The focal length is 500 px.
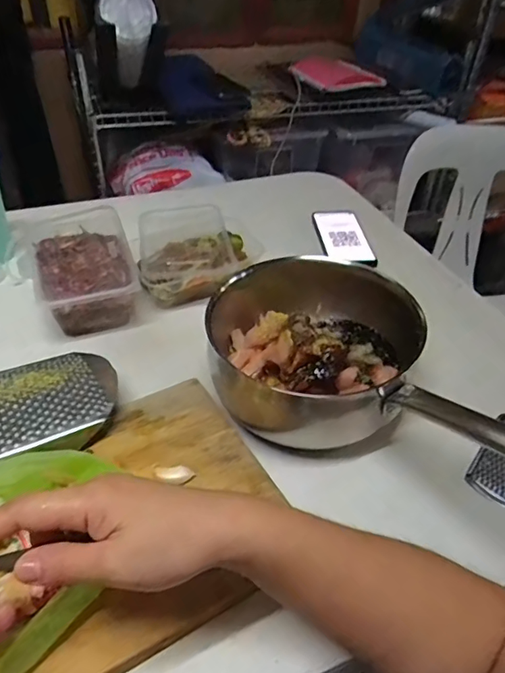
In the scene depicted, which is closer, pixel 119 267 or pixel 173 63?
pixel 119 267

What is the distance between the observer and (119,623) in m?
0.340

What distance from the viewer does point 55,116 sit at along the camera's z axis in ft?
3.977

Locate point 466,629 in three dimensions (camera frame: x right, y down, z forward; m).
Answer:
(0.124, 0.171, 0.289)

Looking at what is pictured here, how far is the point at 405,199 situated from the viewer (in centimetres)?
111.9

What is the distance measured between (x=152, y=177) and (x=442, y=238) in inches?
27.99

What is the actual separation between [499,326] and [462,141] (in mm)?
708

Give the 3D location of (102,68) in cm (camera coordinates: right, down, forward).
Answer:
(-27.0, -48.2, 89.1)

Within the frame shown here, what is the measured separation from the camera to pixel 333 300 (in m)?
0.583

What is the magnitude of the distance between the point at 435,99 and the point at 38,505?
1.293m

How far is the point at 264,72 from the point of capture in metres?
1.208

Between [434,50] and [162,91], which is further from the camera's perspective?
[434,50]

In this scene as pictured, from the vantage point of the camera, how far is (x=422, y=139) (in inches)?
47.75

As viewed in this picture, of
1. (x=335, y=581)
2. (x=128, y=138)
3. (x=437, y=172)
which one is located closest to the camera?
(x=335, y=581)

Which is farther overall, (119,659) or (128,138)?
(128,138)

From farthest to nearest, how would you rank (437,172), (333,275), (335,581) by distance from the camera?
1. (437,172)
2. (333,275)
3. (335,581)

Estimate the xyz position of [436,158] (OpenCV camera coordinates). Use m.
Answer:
(0.460, -0.445, 1.241)

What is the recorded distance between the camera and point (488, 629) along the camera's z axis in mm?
291

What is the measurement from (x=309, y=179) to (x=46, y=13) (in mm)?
788

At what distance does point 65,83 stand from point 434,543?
121.2cm

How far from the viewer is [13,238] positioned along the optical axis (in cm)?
65.5

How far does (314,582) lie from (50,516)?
0.153 meters

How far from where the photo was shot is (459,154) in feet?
3.903
